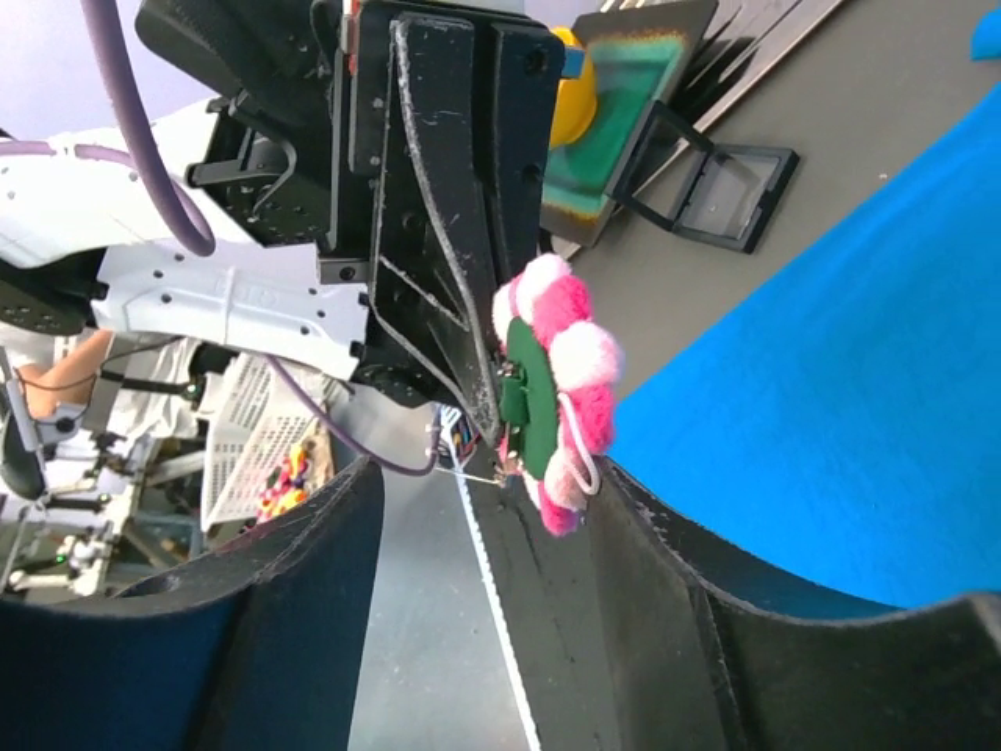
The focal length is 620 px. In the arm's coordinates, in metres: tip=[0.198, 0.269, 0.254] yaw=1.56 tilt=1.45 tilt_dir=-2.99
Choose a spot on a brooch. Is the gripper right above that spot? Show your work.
Brooch: at (556, 391)
Spot straight below the gripper: (544, 480)
Error right in the picture ~ 0.014 m
Error up in the picture ~ 0.017 m
Picture right, in the arm's axes = (cos(yaw), sin(yaw)) = (cos(1.56), sin(1.56)) = (0.011, 1.000)
Picture up, in the arm's axes = (-sin(yaw), cos(yaw)) = (-1.000, 0.011)
Move = error right * picture right + error up * picture up = 0.014 * (0.011, 1.000) + 0.017 * (-1.000, 0.011) = (-0.017, 0.014) m
Target = tip + move = (0.198, 0.269) + (-0.017, 0.014) = (0.181, 0.283) m
Distance to move = sqrt((-0.017)**2 + 0.014**2) = 0.022 m
Lined up (within 0.02 m)? 0.022 >= 0.02, so no
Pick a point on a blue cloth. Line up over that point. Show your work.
Blue cloth: at (845, 391)
Spot straight below the gripper: (544, 480)
Error right in the picture ~ 0.002 m
Error up in the picture ~ 0.097 m
Picture right, in the arm's axes = (cos(yaw), sin(yaw)) = (cos(1.56), sin(1.56)) = (0.011, 1.000)
Picture up, in the arm's axes = (-sin(yaw), cos(yaw)) = (-1.000, 0.011)
Move = error right * picture right + error up * picture up = 0.002 * (0.011, 1.000) + 0.097 * (-1.000, 0.011) = (-0.097, 0.003) m
Target = tip + move = (0.198, 0.269) + (-0.097, 0.003) = (0.101, 0.272) m
Distance to move = sqrt((-0.097)**2 + 0.003**2) = 0.097 m
Lined up before the move (within 0.02 m)? 0.097 >= 0.02, so no
